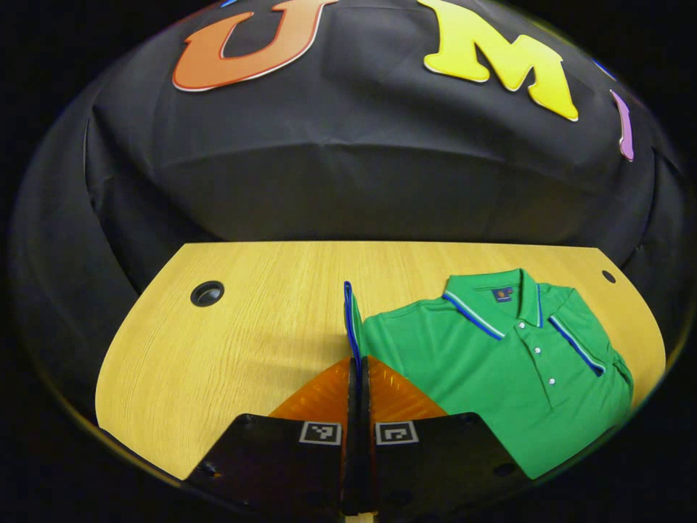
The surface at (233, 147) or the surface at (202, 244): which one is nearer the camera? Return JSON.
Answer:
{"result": "surface at (233, 147)"}
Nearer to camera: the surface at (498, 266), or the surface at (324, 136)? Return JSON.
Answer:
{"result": "surface at (324, 136)"}
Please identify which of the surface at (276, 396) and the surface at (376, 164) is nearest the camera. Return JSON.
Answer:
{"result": "surface at (276, 396)"}
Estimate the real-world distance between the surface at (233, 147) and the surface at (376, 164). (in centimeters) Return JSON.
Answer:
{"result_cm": 22}
